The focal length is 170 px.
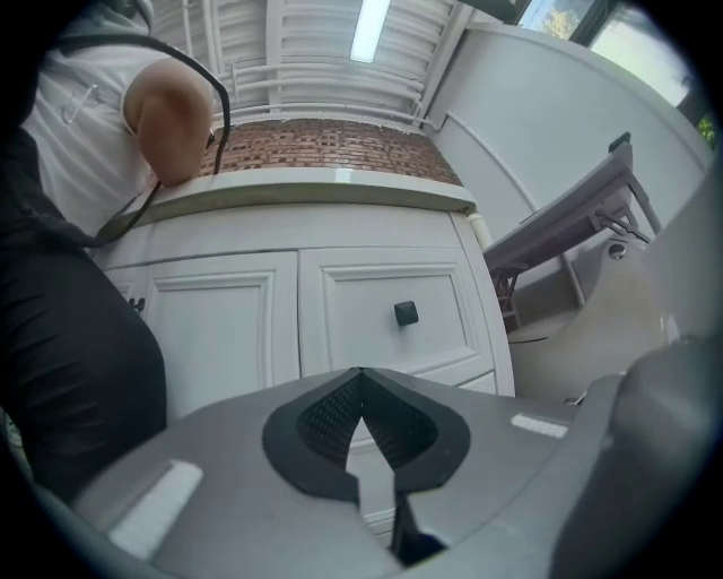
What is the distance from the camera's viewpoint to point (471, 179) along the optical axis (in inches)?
46.45

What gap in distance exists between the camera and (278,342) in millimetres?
184

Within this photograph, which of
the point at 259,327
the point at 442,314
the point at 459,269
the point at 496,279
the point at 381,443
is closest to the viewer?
the point at 381,443

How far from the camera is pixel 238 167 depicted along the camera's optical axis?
0.846 meters

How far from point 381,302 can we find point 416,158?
160.1 cm

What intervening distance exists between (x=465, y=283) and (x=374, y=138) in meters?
1.664

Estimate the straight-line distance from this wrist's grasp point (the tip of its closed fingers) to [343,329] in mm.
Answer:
103

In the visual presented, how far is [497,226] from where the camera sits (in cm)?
103.2

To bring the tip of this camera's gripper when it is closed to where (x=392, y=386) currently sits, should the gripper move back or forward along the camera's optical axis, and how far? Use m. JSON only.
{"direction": "back", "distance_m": 0.029}

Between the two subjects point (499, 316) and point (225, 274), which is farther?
point (499, 316)

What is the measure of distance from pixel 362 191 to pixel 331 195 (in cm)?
5.0

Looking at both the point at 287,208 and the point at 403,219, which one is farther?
the point at 403,219

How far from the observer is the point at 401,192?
27.1 cm

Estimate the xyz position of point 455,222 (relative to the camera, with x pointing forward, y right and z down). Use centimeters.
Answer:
(31.4, 19.1, -13.3)

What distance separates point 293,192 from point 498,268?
0.784 meters

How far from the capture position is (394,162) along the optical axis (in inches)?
45.53

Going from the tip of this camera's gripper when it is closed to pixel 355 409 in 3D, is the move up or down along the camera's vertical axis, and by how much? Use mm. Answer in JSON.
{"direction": "down", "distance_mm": 26}

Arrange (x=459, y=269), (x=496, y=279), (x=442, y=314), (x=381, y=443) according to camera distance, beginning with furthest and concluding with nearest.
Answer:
(x=496, y=279) > (x=459, y=269) > (x=442, y=314) > (x=381, y=443)

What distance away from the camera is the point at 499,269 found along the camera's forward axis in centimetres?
62.2

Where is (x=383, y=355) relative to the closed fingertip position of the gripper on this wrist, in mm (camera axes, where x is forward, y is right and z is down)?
(98, 19, 35)

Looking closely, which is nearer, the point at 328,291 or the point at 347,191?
the point at 328,291

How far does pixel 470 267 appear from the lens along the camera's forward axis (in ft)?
0.920

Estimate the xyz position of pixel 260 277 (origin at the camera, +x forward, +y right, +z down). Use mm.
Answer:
(206, -135, -12)

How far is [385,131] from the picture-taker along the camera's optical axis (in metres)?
1.375

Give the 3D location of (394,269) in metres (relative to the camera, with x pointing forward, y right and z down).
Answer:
(0.244, 0.047, -0.025)

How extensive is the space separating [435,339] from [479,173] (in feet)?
5.163

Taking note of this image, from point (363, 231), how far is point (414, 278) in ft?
0.355
